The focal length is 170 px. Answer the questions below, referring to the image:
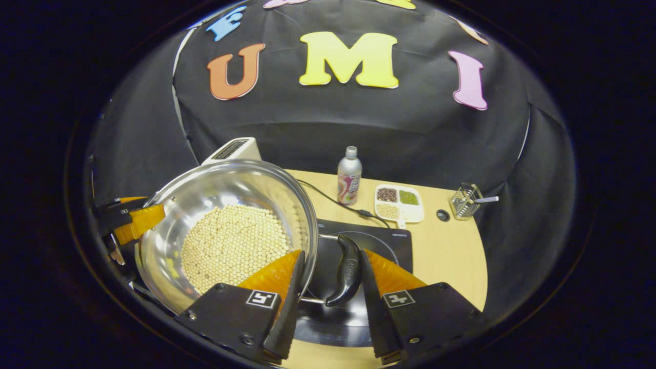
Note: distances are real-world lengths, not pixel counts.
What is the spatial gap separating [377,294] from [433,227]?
17.68 inches

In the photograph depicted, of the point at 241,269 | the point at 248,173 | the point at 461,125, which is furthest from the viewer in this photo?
the point at 461,125

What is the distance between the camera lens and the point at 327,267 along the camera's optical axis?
30.3cm

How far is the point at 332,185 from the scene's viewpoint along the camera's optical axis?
23.15 inches

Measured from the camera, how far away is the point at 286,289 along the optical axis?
77mm

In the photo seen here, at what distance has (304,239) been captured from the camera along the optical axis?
0.526 ft

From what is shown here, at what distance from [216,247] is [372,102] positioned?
645 mm

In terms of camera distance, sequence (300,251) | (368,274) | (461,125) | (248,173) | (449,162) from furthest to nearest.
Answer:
1. (449,162)
2. (461,125)
3. (248,173)
4. (300,251)
5. (368,274)

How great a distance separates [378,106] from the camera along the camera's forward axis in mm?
523

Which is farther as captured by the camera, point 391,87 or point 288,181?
point 391,87

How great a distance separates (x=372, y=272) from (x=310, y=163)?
0.695 m

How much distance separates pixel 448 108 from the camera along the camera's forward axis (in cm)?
43.2

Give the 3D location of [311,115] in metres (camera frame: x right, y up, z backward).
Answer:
(-0.068, 0.324, -0.600)

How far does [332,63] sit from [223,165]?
0.553m

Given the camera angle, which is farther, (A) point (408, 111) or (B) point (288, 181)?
(A) point (408, 111)

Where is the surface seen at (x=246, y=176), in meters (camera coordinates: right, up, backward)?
(-0.122, 0.020, -0.225)

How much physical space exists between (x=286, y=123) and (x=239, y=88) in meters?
0.302

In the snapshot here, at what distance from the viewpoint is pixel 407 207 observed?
1.546ft

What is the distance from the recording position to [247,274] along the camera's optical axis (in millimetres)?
153

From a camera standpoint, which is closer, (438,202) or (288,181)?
(288,181)

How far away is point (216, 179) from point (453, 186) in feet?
2.971

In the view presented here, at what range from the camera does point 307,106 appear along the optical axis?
57.7 cm

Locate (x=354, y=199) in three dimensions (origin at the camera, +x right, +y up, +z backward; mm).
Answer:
(78, -41, -497)
